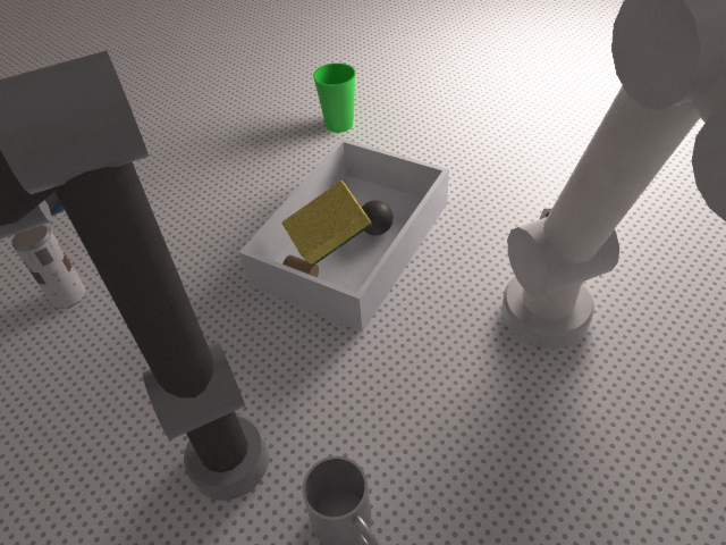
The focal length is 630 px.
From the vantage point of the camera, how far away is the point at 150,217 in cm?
48.2

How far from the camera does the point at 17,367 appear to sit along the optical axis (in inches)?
34.89

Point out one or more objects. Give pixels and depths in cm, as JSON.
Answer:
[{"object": "cup", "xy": [336, 95], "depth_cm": 114.5}, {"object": "ball", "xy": [378, 217], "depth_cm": 97.7}, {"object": "sponge", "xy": [326, 224], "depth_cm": 90.8}, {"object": "can", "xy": [49, 266], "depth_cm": 88.7}]

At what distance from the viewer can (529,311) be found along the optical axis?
2.814 ft

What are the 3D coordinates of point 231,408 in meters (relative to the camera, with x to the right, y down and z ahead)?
(-0.132, 0.137, 0.633)

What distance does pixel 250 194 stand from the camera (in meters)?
1.108

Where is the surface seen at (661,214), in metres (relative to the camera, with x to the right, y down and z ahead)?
(0.486, -0.095, 1.019)

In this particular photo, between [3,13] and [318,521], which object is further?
[3,13]

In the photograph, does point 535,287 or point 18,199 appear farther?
point 535,287

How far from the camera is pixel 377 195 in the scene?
1.083m

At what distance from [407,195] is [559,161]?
28.6 centimetres

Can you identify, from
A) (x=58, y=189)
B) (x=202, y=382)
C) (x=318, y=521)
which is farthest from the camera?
(x=318, y=521)

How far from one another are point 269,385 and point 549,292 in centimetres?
38.4

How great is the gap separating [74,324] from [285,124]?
0.558 meters

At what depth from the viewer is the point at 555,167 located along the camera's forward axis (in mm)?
1111

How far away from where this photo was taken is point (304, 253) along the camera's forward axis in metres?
0.902

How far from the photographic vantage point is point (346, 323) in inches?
35.31

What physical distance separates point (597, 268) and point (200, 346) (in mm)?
483
